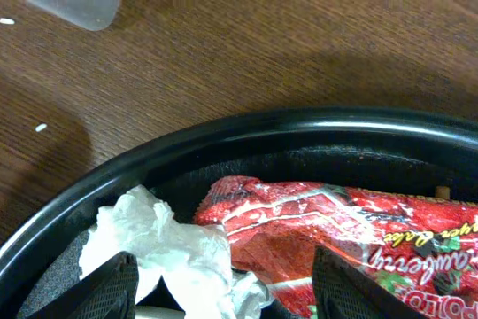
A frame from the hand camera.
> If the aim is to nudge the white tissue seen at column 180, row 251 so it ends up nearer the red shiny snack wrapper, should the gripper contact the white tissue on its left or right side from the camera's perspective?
left
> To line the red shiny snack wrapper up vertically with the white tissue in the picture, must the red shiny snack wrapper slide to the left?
yes
